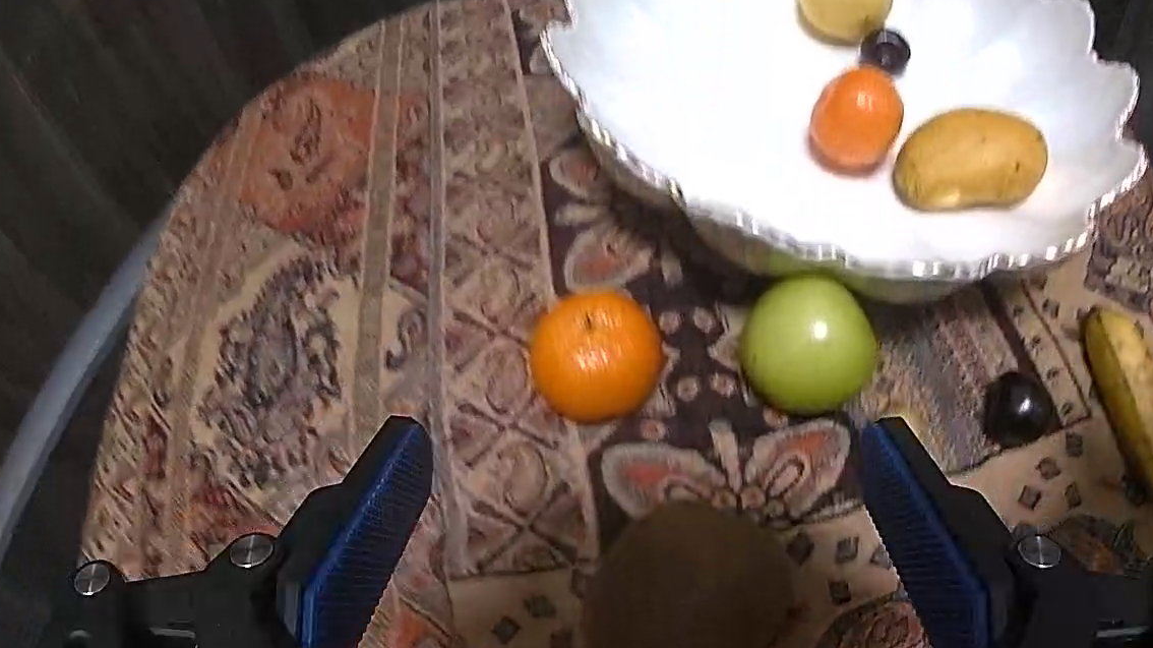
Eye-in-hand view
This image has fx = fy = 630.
Input: Checking: how far is the patterned cloth near (327,279) from the dark plum near (1019,408) in m? Answer in a sentence.
Output: Taking depth into account, the patterned cloth near (327,279) and the dark plum near (1019,408) are 0.303 m apart.
Input: For this image, determine the depth of the white bowl near (653,75). Report lengths in m. Answer in a sentence.
Output: The white bowl near (653,75) lies at roughly 0.301 m from the camera.
Input: Which has more distance from the camera: the patterned cloth near (327,279) or the brown kiwi near (690,601)? Answer in a sentence.
Output: Of the brown kiwi near (690,601) and the patterned cloth near (327,279), the one with the larger depth is the patterned cloth.
Input: How wide should I open the fingers to get around the green apple near (807,345) in m? Answer in a sentence.
Output: The green apple near (807,345) has a width of 0.047 m.
Input: Estimate depth: the banana near (1138,406). Report lengths in m. Answer in a sentence.
Output: From the lens, the banana near (1138,406) is about 0.184 m away.
